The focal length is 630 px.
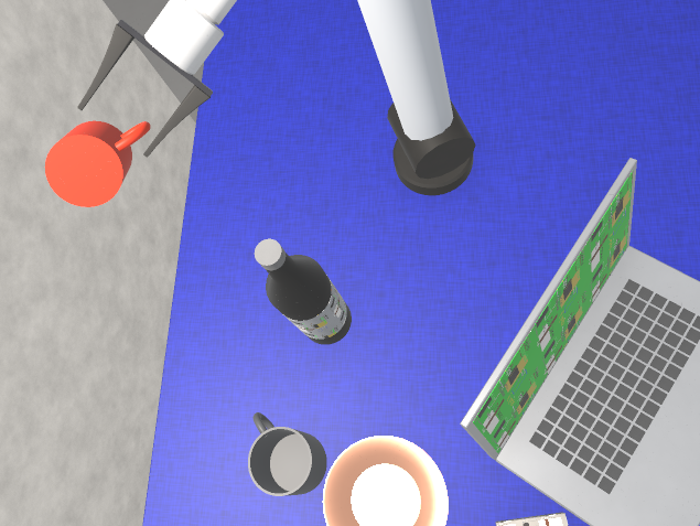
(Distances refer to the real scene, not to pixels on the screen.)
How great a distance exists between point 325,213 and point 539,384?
0.410 m

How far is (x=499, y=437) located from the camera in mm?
787

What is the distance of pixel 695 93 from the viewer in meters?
0.960

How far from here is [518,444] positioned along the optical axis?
832mm

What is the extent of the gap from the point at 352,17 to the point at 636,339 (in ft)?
2.332

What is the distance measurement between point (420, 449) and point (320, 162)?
477mm

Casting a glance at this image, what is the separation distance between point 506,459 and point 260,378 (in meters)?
0.363

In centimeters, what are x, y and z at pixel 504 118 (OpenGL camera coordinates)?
(24.4, 22.8, -100.2)

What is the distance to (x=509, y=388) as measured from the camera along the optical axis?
71.7 cm

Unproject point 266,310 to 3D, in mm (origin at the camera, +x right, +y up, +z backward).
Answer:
(-129, -73, -967)

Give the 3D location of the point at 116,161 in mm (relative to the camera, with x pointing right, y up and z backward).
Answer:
(-236, 102, -629)

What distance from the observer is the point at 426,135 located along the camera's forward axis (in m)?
0.852

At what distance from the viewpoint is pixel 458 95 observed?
1.030 metres

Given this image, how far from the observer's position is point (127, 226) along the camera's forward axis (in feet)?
4.617

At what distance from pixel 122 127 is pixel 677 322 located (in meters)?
1.157

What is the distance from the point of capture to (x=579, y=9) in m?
1.042

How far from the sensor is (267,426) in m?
0.878
